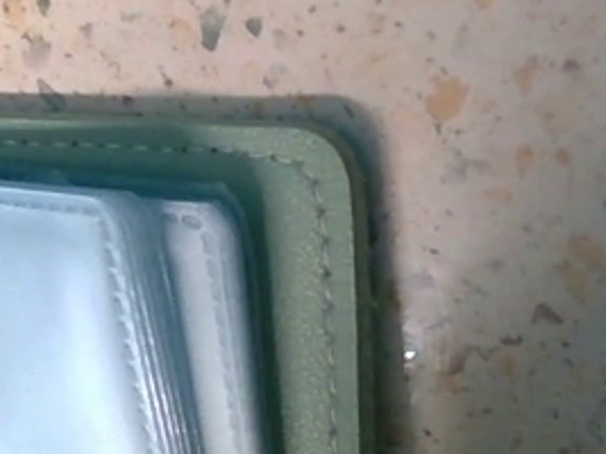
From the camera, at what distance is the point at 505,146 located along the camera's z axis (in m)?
0.071

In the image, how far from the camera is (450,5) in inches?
2.74

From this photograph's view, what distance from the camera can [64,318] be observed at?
0.083 metres

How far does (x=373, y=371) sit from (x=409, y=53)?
0.029 meters

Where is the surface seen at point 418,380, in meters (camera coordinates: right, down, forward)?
(0.011, 0.014, 0.081)

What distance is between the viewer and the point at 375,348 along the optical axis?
8.2cm

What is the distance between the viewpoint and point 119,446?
85 mm

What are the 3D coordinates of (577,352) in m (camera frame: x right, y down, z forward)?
(0.023, 0.011, 0.073)

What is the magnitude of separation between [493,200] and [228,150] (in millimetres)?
24

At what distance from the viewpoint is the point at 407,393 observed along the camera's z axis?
0.268 feet

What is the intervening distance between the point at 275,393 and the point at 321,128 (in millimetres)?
25

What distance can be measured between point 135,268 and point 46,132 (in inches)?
0.78

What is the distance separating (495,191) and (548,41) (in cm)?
1.3

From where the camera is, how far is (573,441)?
75mm

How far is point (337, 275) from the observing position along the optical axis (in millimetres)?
78

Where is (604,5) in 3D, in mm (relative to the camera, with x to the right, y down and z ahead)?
(22, -16, 64)

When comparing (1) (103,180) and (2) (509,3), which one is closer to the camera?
(2) (509,3)

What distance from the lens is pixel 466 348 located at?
7.7 centimetres
